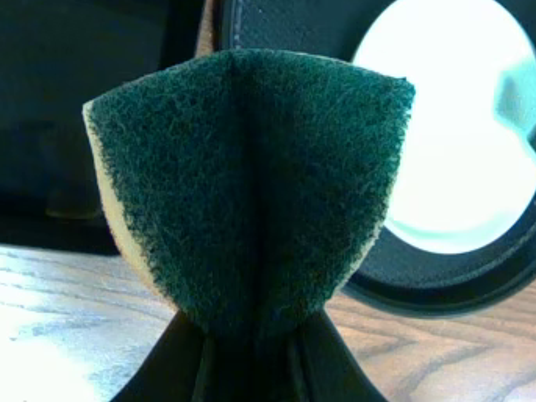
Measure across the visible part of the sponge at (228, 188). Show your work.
Real span ≈ 4.8 cm
Edge pixels: (96, 161), (382, 220)
Span in pixels = √((382 - 96)² + (220 - 161)²) = 292 px
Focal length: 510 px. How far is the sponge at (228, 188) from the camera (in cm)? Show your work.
Depth = focal length · real span / span in pixels = 510 · 4.8 / 292 = 8.4 cm
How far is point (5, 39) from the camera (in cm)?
26.2
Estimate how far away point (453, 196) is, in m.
0.382
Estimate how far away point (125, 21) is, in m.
0.287
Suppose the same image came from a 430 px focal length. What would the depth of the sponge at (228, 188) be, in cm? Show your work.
Depth = focal length · real span / span in pixels = 430 · 4.8 / 292 = 7.1 cm
